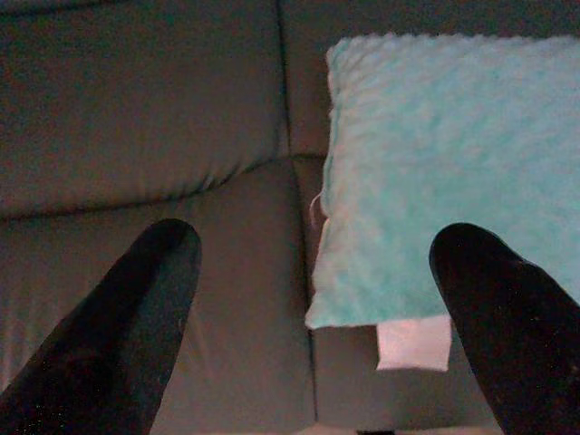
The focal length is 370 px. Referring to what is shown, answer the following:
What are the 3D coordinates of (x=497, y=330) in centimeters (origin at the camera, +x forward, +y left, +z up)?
(7.3, -4.1, -2.3)

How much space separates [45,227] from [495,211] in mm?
397

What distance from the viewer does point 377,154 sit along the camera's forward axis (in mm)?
281

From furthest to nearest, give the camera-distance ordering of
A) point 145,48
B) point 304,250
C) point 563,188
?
1. point 145,48
2. point 304,250
3. point 563,188

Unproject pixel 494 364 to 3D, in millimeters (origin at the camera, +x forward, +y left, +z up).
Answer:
(75, -41, -30)

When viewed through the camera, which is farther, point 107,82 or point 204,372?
point 107,82

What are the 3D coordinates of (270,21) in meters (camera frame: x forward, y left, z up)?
(0.421, 0.027, 0.226)

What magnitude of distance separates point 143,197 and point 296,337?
20.5 cm

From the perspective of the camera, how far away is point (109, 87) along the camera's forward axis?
0.40 metres

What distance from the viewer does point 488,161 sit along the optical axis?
0.27 m

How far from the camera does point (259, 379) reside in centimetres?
30.1

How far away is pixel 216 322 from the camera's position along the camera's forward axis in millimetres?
313

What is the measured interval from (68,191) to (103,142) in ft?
0.20

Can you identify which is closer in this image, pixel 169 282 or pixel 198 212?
pixel 169 282

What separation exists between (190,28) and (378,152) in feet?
0.91

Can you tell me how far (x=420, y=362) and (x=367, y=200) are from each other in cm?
12.1

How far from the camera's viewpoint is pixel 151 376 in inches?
2.74

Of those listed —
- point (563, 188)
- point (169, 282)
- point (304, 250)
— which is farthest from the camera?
point (304, 250)

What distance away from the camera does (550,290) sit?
6.9 centimetres

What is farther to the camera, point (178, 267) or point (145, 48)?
point (145, 48)

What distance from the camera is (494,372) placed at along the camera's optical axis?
75 mm

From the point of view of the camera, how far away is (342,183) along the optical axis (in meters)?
0.29

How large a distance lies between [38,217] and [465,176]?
39.3 centimetres
